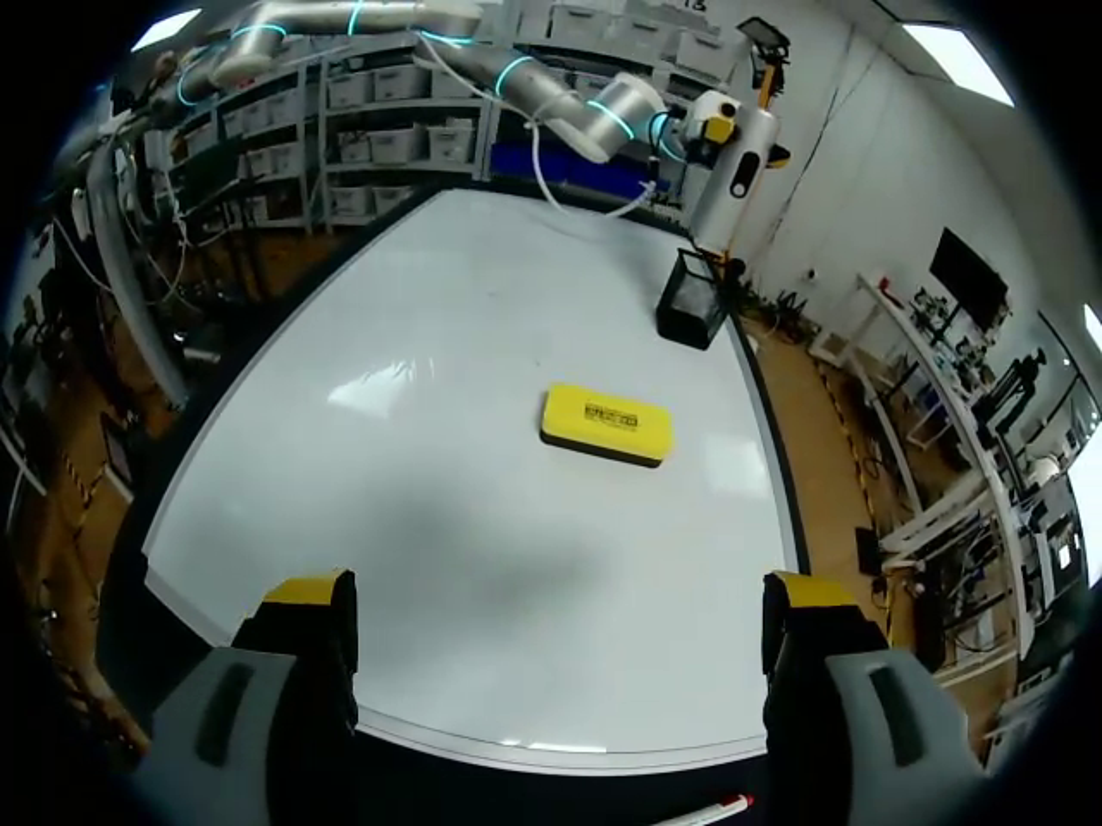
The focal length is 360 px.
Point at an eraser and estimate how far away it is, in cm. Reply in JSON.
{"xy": [603, 425], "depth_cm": 29.0}
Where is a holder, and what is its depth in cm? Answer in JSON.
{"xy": [693, 302], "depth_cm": 39.1}
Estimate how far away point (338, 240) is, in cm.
194.4
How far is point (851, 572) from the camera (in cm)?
111.3
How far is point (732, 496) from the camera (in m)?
0.303
